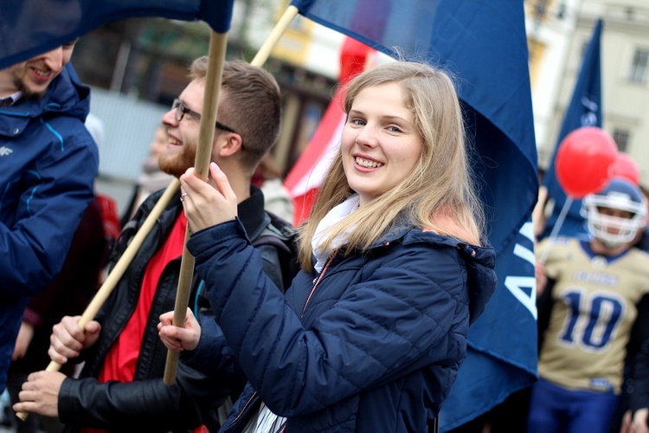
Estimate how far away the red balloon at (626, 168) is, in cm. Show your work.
Edge pixels: (613, 167), (639, 176)
Physical size: about 24.9 cm
Size in pixels = sqrt((639 - 613)^2 + (176 - 167)^2) = 28 px
Focal length: about 810 px
Distance from the camera = focal length * physical size / size in pixels = 810 * 24.9 / 28 = 720.3 cm
